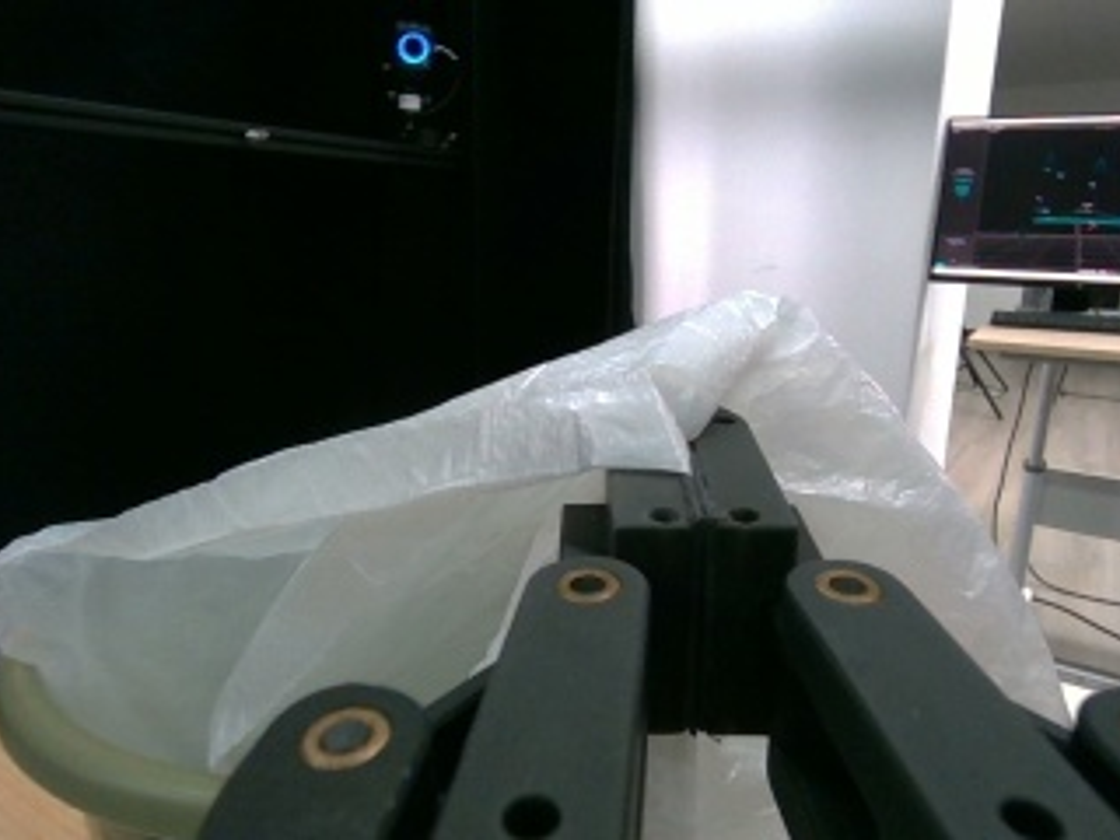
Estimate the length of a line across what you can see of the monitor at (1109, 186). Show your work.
Real size ~ 33.8 cm
Edge pixels: (1109, 117), (1109, 285)
Size in pixels = 285 - 117 = 168 px
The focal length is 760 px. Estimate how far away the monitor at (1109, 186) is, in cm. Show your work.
Depth = focal length * real size / size in pixels = 760 * 33.8 / 168 = 152.9 cm
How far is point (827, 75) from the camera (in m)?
1.689
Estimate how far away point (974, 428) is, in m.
3.447
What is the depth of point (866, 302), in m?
1.780
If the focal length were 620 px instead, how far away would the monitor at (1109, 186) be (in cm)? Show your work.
Depth = focal length * real size / size in pixels = 620 * 33.8 / 168 = 124.7 cm
